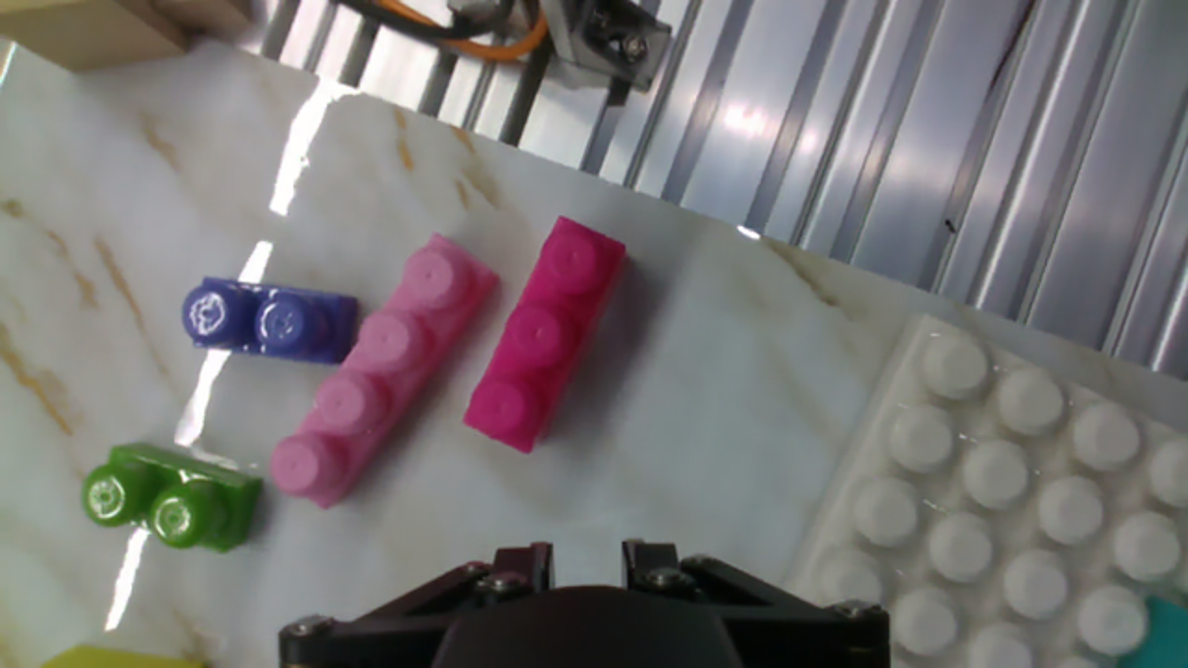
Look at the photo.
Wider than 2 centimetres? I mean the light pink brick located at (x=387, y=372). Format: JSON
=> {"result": true}
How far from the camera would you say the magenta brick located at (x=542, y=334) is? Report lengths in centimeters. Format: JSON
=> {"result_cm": 32.2}
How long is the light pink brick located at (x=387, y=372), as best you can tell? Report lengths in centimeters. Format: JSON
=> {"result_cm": 12.1}
